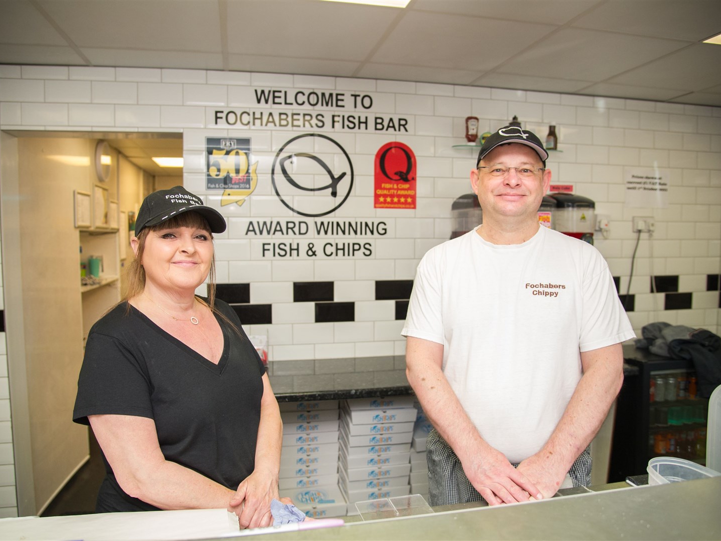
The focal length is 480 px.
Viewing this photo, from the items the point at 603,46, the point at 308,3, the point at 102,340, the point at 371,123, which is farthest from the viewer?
the point at 371,123

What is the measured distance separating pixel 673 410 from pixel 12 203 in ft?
14.1

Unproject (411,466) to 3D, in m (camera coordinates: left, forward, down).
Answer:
(-0.31, 2.87, 1.18)

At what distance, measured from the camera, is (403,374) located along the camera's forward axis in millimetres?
2781

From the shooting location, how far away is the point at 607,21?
7.32 ft

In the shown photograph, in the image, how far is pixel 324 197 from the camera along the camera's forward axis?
2.99 metres

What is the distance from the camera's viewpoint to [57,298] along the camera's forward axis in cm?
334

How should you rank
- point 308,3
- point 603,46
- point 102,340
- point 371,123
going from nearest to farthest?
point 102,340 < point 308,3 < point 603,46 < point 371,123

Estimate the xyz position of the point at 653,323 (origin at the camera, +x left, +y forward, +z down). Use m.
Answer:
(-1.97, 3.25, 0.36)

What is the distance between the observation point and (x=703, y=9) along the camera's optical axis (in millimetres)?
2126

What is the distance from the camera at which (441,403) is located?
1.48 m

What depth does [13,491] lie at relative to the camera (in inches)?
105

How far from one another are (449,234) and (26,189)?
2679mm

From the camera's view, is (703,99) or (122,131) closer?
(122,131)

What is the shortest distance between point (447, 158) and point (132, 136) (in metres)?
1.98

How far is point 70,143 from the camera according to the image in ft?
12.1

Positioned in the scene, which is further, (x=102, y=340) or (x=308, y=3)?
(x=308, y=3)

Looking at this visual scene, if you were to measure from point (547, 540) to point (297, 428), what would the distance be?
2.32 m

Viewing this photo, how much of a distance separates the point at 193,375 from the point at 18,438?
7.15 ft

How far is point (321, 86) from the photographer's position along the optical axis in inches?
116

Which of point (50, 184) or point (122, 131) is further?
point (50, 184)

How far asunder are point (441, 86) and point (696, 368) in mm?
2343

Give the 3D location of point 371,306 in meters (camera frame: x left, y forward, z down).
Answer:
(-0.07, 3.10, 0.24)
